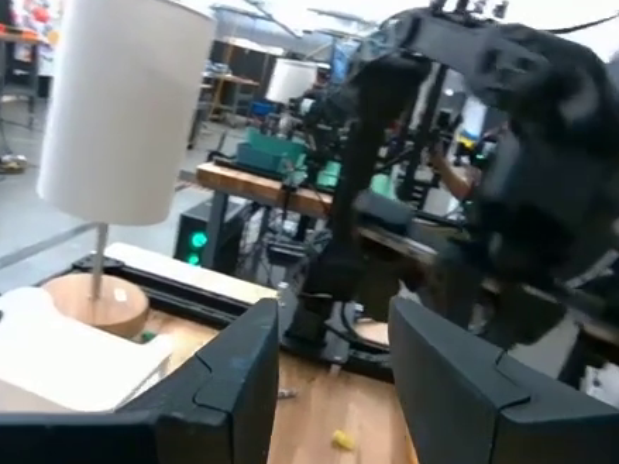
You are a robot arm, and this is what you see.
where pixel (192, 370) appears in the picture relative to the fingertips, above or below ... below
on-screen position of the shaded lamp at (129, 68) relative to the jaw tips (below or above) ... above
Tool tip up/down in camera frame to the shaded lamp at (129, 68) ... up
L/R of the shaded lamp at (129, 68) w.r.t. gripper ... left
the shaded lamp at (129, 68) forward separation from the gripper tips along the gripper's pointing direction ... 16 in
